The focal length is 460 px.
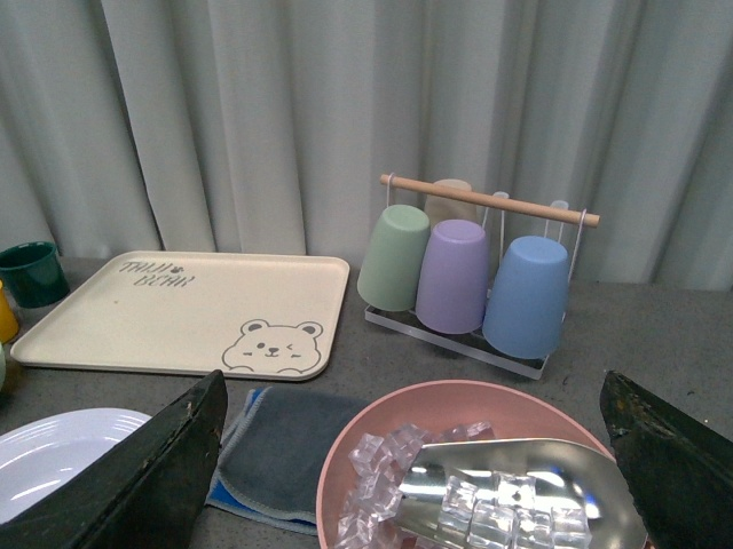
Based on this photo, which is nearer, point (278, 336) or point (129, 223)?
point (278, 336)

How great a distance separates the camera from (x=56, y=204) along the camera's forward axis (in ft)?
2.407

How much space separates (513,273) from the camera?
0.428m

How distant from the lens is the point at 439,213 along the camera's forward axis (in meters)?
0.573

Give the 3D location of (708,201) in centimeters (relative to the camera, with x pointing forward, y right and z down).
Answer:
(63.3, 47.9, -11.0)

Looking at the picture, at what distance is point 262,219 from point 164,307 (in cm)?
18.9

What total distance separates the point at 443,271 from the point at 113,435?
346mm

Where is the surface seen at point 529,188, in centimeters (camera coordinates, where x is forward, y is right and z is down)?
(66.7, 23.9, -13.5)

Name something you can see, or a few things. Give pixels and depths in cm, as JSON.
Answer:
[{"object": "cup rack", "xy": [515, 206], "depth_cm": 49.8}, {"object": "pink bowl", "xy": [378, 424], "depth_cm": 34.2}]

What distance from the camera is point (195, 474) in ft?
0.278

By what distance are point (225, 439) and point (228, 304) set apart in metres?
0.246

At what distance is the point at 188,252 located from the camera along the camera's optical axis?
73.8 cm

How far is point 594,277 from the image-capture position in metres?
0.720

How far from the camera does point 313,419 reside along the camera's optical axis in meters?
0.438

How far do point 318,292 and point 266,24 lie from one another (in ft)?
1.140

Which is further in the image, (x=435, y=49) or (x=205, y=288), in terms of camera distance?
(x=205, y=288)

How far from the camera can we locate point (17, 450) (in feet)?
1.287

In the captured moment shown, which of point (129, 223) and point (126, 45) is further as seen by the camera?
point (129, 223)
